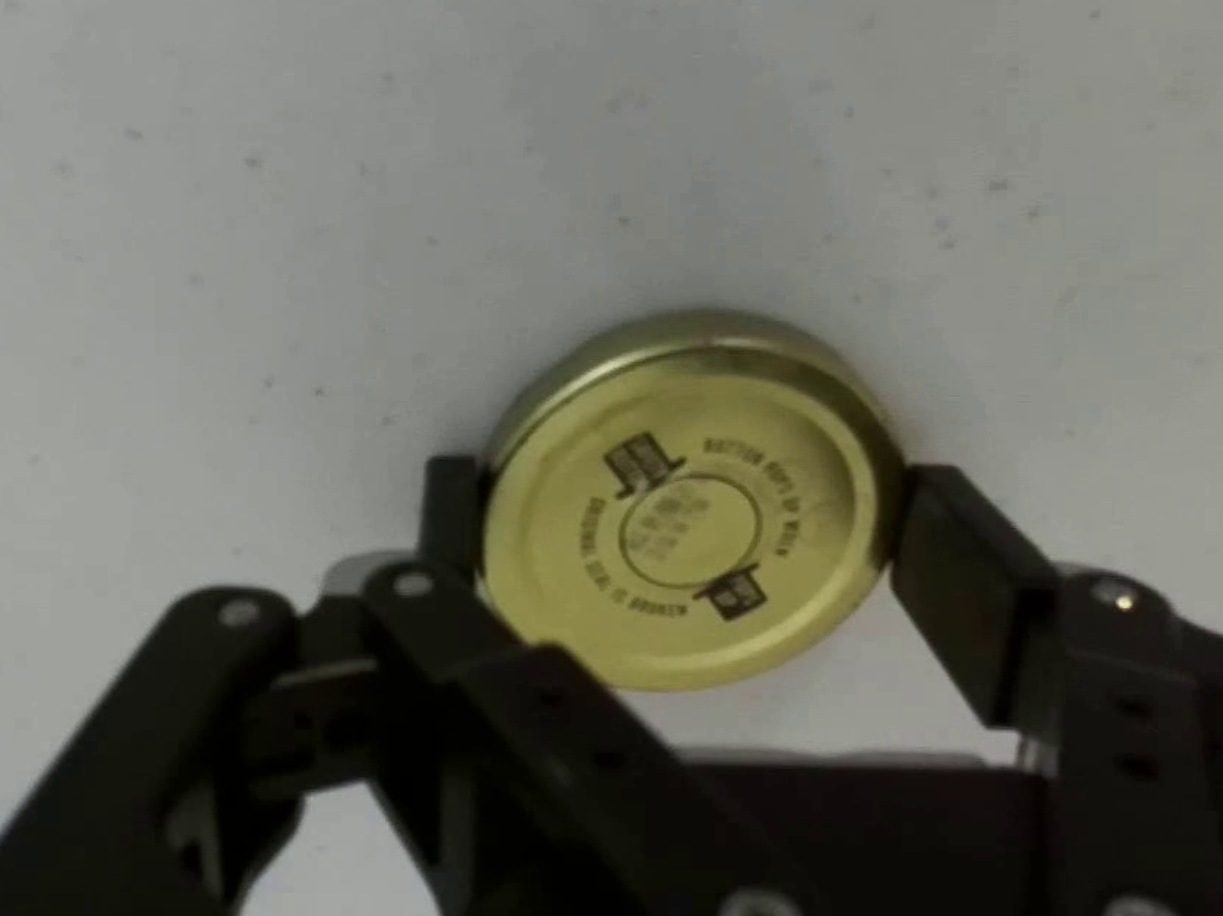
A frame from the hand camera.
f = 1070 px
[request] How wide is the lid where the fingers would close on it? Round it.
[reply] 0.06 meters.
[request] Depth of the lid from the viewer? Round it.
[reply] 0.16 meters.
